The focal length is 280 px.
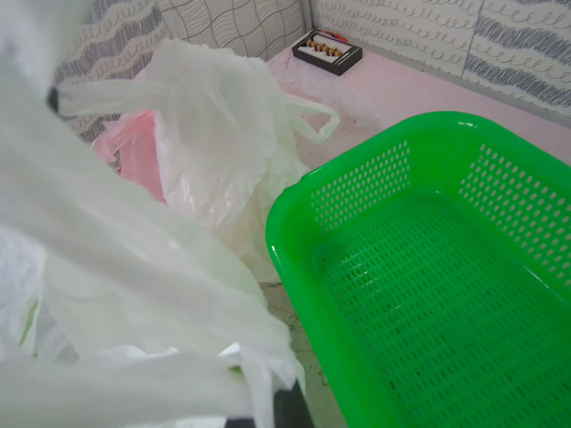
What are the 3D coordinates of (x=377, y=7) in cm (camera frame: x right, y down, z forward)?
(17.6, -37.6, 55.1)

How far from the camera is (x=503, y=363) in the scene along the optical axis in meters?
0.282

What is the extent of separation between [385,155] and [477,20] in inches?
11.17

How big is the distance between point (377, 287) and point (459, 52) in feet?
1.328

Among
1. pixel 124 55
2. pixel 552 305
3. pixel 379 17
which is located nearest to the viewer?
pixel 552 305

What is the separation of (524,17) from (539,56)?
0.174ft

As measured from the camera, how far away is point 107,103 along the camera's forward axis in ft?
0.673

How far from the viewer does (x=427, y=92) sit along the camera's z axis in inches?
19.07

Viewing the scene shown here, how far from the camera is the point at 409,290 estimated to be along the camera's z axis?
0.329 m

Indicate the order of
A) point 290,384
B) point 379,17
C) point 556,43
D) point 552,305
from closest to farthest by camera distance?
point 290,384, point 552,305, point 556,43, point 379,17

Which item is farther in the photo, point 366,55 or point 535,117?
point 366,55

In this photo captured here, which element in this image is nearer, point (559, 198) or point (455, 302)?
point (559, 198)

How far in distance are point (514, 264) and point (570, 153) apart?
17.3 cm

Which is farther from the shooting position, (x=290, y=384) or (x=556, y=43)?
(x=556, y=43)

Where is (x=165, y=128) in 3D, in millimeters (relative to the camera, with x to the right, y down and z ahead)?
(-110, -73, 248)

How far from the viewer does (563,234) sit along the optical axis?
0.281 meters

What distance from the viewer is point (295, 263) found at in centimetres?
29.2

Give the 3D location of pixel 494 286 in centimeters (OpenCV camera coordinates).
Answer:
(21.7, 7.0, 31.7)

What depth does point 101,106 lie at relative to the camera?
0.663 feet

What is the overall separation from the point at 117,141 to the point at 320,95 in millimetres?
371

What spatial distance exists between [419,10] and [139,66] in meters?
0.529

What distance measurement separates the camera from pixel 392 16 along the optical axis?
1.763 ft

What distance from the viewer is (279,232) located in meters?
0.300
